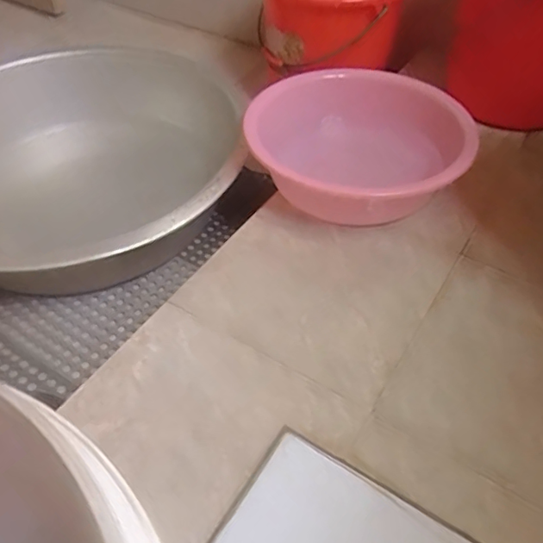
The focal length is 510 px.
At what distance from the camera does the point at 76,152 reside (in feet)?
3.751

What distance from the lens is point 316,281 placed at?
697mm

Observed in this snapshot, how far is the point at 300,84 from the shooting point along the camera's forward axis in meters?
0.819

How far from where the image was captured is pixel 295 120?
79.9 centimetres

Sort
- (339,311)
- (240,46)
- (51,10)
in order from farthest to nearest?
(51,10), (240,46), (339,311)

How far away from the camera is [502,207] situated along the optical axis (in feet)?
2.462

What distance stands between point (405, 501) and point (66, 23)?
5.481 ft

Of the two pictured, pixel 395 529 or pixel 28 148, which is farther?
pixel 28 148

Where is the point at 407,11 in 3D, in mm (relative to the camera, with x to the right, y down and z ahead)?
(264, -505, 1001)

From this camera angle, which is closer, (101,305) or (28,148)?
(101,305)

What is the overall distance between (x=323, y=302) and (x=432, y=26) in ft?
1.871

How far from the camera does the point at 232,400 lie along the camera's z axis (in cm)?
57.8

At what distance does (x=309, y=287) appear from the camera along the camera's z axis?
0.689 metres

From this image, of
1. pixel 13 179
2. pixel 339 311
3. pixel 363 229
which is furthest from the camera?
pixel 13 179

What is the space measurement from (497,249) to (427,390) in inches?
10.02

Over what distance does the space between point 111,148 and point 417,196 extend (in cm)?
70.7

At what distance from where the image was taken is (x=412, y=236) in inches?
28.91

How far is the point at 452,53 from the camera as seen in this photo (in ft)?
2.824

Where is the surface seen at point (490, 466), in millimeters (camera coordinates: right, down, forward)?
(223, 199, 524)

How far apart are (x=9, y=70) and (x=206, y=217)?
0.627 m

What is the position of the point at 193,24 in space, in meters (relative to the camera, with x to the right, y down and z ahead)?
(-0.218, -0.689, 1.437)

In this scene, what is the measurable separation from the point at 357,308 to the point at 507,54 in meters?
0.412

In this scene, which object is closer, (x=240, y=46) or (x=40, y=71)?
(x=40, y=71)
